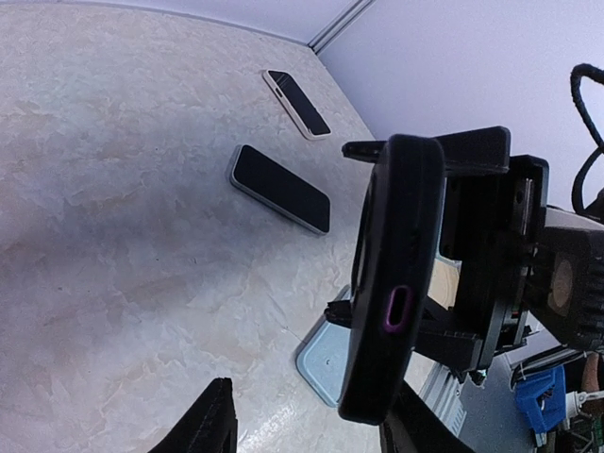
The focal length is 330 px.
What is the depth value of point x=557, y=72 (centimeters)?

About 51cm.

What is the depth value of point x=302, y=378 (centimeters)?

About 31cm.

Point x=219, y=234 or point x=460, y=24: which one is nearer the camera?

Point x=219, y=234.

